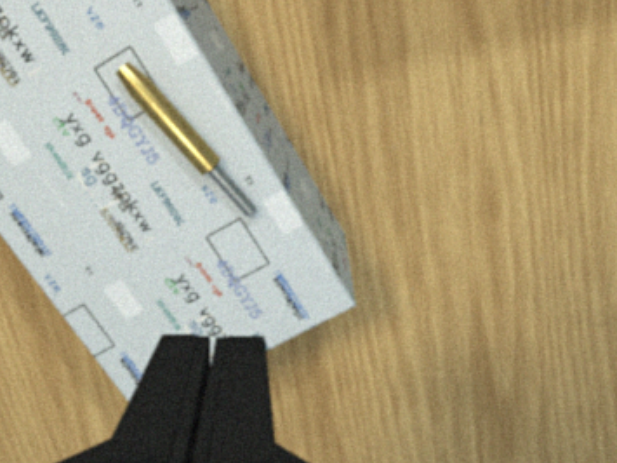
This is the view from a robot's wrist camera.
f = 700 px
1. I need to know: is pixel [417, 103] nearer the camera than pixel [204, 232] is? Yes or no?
No.
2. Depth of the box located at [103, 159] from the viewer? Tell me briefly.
Depth: 20.0 cm.
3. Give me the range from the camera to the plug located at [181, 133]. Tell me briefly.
I'd estimate 19.1 cm.
